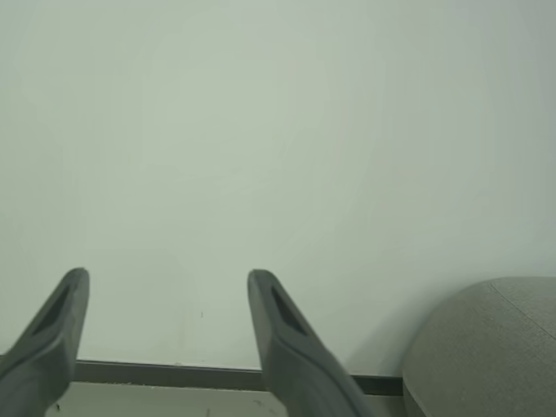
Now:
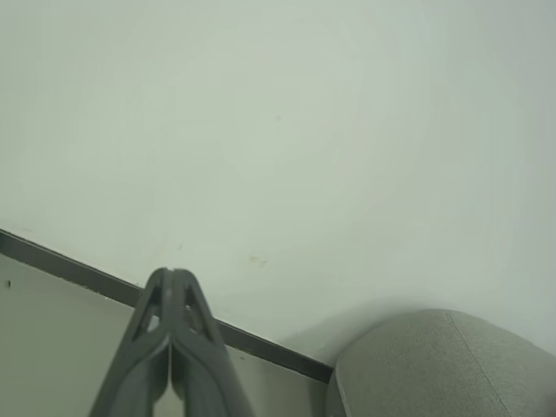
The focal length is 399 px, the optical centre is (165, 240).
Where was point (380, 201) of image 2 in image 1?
[370, 205]
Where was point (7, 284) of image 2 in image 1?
[57, 408]
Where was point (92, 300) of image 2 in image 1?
[141, 394]
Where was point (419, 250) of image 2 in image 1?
[431, 233]
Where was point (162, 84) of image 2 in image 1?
[127, 181]
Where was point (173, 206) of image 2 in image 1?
[180, 280]
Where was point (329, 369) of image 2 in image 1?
[398, 380]
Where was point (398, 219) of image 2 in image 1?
[396, 214]
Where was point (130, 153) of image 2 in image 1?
[123, 249]
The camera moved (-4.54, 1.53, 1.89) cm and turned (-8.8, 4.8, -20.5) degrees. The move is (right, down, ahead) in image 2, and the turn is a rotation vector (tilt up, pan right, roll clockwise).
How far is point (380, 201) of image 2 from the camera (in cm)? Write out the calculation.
Same point in image 1: (370, 205)
Lens distortion: small
Corrected for the turn = (370, 205) rotated by (8.8, -4.8, 20.5) degrees = (342, 213)
Disparity in x = 342 - 380 = -38 px
Pixels from centre = 342 - 165 = 177 px
Depth = (focal length * move right - pixels from centre * move ahead) / disparity = (399 * (-4.54) - 177 * 1.89) / (-38) = (-1811.46 - 334.53) / (-38) = -2145.99 / (-38) = 56.5 cm
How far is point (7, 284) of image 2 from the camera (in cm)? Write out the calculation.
Same point in image 1: (57, 408)
Lens distortion: small
Corrected for the turn = (57, 408) rotated by (8.8, -4.8, 20.5) degrees = (-15, 292)
Disparity in x = -15 - 7 = -22 px
Pixels from centre = -15 - 165 = -180 px
Depth = (focal length * move right - pixels from centre * move ahead) / disparity = (399 * (-4.54) - (-180) * 1.89) / (-22) = (-1811.46 - (-340.2)) / (-22) = -1471.26 / (-22) = 66.9 cm
